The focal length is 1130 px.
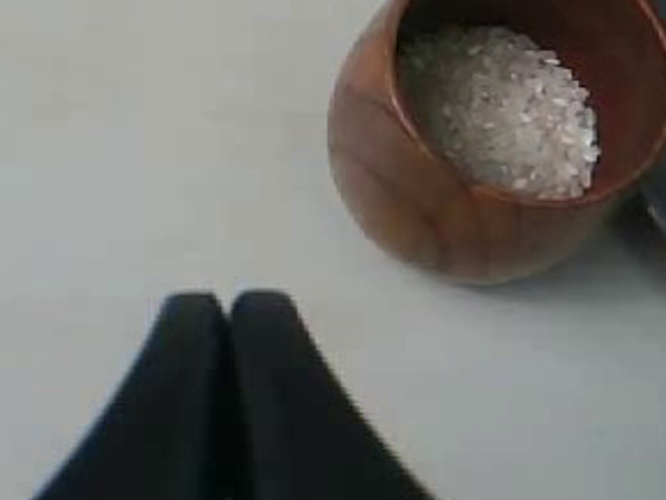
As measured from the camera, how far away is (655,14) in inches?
10.28

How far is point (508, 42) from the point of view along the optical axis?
0.990 ft

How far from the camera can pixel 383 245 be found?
0.297 metres

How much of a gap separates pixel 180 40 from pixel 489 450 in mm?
139

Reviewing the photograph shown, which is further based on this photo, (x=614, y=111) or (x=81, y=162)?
(x=81, y=162)

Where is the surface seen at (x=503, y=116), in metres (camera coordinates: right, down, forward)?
(0.044, -0.034, 0.295)

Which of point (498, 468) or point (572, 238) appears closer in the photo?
point (572, 238)

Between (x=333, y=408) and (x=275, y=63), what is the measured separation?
24.3cm

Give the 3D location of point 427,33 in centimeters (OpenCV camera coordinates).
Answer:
(2.5, -5.7, 29.8)

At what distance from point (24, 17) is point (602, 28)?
0.525 feet

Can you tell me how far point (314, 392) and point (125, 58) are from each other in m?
0.241

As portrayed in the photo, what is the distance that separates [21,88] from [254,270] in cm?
8.4

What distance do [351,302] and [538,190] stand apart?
0.059m

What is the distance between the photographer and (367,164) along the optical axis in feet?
0.871

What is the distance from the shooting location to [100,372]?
29.7 cm

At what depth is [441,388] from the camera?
0.311 m

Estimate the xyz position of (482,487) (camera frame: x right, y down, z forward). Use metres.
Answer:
(0.037, 0.059, 0.307)

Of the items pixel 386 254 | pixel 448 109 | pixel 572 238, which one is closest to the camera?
pixel 572 238

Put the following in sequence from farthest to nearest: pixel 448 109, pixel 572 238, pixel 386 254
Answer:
pixel 386 254 → pixel 448 109 → pixel 572 238

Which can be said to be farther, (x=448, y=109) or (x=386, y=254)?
(x=386, y=254)

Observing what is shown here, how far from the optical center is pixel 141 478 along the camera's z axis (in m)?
0.083

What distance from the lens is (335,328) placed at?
0.311 meters

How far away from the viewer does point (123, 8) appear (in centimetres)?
32.4
